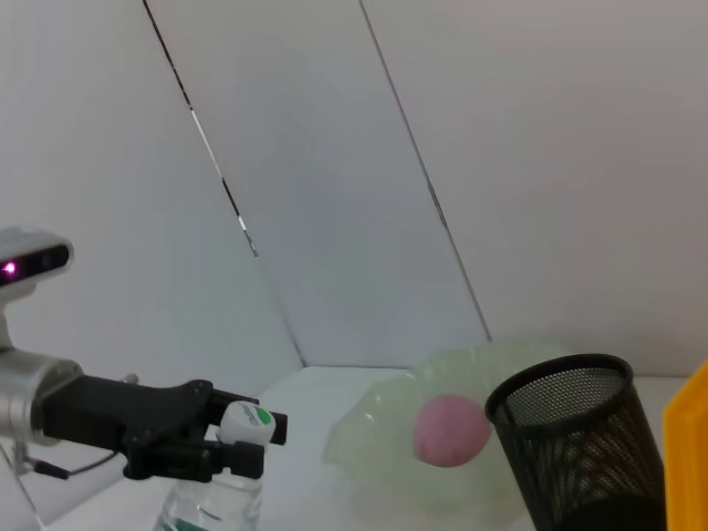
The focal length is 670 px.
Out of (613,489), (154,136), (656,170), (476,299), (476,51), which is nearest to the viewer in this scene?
(613,489)

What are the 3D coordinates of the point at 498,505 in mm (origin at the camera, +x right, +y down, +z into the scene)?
(95, 166, 470)

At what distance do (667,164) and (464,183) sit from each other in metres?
0.19

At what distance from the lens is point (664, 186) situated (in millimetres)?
493

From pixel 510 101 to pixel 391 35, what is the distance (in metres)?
0.14

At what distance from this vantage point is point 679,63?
451mm

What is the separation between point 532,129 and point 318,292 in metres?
0.43

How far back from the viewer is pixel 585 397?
1.287 ft

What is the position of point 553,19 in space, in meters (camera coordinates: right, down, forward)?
(0.143, -0.184, 0.503)

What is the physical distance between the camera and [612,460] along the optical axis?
33.7 cm

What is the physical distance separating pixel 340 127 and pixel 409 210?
0.12 metres

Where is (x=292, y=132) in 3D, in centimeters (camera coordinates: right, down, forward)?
(-8.2, -16.0, 79.7)

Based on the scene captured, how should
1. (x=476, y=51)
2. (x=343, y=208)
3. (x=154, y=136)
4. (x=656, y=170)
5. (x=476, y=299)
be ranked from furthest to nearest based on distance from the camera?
(x=154, y=136) > (x=343, y=208) > (x=476, y=299) > (x=476, y=51) > (x=656, y=170)

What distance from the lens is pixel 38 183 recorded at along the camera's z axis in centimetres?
83.3

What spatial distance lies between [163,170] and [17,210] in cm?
18.9

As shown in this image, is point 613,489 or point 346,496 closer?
point 613,489

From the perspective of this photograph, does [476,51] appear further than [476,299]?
No

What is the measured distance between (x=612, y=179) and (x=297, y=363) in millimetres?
608

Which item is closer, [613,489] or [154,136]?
[613,489]

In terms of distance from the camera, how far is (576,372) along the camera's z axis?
0.39 meters

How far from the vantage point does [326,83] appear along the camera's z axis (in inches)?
28.23

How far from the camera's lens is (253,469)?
0.44 m

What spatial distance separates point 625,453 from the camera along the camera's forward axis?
33.8cm
